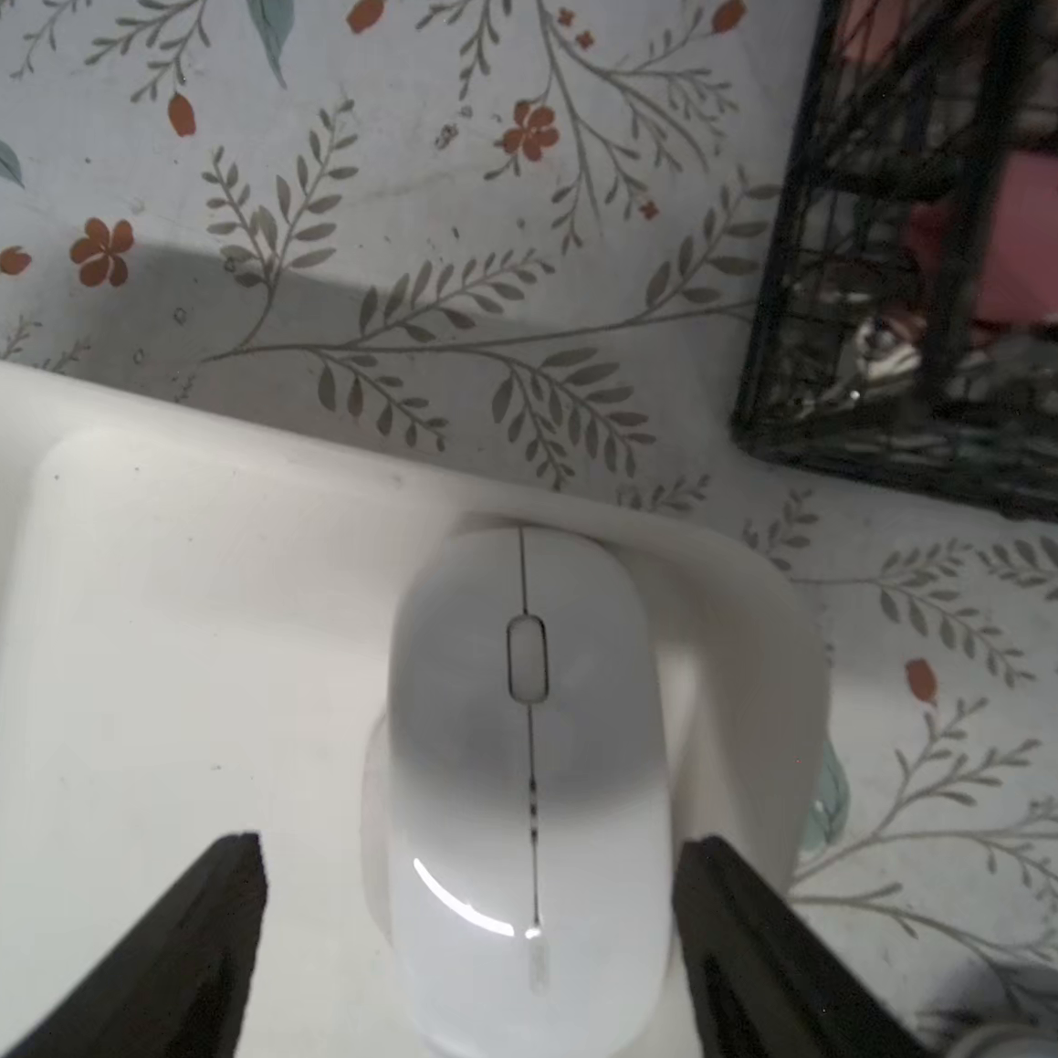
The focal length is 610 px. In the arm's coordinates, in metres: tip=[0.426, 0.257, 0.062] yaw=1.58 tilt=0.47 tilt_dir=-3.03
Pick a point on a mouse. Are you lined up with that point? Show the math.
Mouse: pixel (526, 799)
Where the gripper would land: (494, 814)
Error right in the image ≈ 0.006 m
Error up in the image ≈ 0.003 m
Image right, in the arm's axes = (cos(yaw), sin(yaw)) = (cos(1.58), sin(1.58)) = (-0.009, 1.000)
Image up, in the arm's axes = (-sin(yaw), cos(yaw)) = (-1.000, -0.009)
Move = error right × image right + error up × image up = 0.006 × (-0.009, 1.000) + 0.003 × (-1.000, -0.009) = (-0.003, 0.006) m
New position = tip + move = (0.426, 0.257) + (-0.003, 0.006) = (0.423, 0.263) m
Length of the move = √((-0.003)² + 0.006²) = 0.007 m
Lined up (within 0.02 m)? 0.007 < 0.02, so yes
